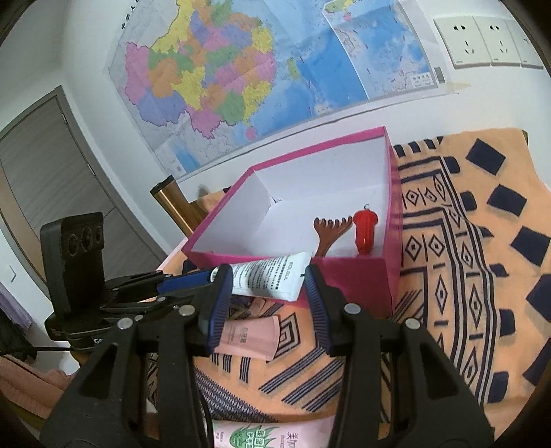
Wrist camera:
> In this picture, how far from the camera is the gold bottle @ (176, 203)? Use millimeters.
~560 mm.
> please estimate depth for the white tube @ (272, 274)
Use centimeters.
~12.9 cm.
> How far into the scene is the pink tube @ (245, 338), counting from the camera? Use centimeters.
~23.1 cm.
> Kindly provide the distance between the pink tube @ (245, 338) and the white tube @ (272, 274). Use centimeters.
~15.7 cm.
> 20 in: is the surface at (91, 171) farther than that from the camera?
Yes.
